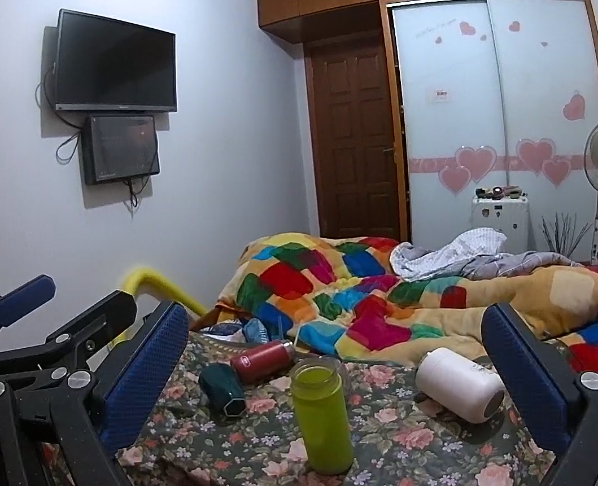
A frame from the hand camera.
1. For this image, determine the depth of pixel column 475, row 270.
100.0 cm.
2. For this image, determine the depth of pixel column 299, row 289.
112.6 cm.
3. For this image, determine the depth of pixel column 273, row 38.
267.5 cm.
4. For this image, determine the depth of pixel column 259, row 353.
66.4 cm.
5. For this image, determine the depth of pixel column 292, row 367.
69.3 cm.
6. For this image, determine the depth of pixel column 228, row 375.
59.6 cm.
